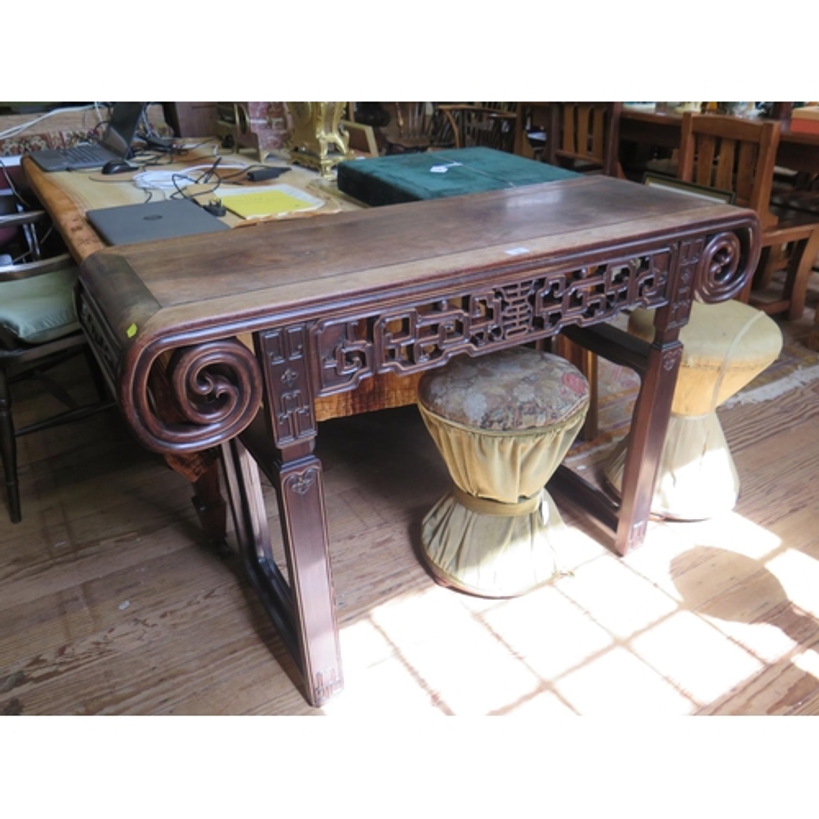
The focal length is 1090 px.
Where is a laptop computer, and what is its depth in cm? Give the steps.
Position in the image: (153, 221)
Endpoints: (90, 223), (226, 225)
Size in pixels = √((226 − 90)² + (225 − 223)²) = 136 px
Real size ≈ 30.5 cm
Distance = focal length × real size ÷ size in pixels = 1090 × 30.5 ÷ 136 = 244.4 cm
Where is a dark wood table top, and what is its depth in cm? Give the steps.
Position in the image: (372, 256)
Endpoints: (97, 300), (746, 212)
Size in pixels = √((746 − 97)² + (300 − 212)²) = 655 px
Real size ≈ 120.3 cm
Distance = focal length × real size ÷ size in pixels = 1090 × 120.3 ÷ 655 = 200.2 cm
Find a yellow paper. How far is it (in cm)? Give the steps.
Position in the image: (264, 203)
Endpoints: (223, 203), (316, 205)
Size in pixels = √((316 − 223)² + (205 − 203)²) = 93 px
Real size ≈ 22.7 cm
Distance = focal length × real size ÷ size in pixels = 1090 × 22.7 ÷ 93 = 266.1 cm
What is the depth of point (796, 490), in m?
2.755
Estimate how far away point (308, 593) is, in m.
2.077
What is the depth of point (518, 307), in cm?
202.0
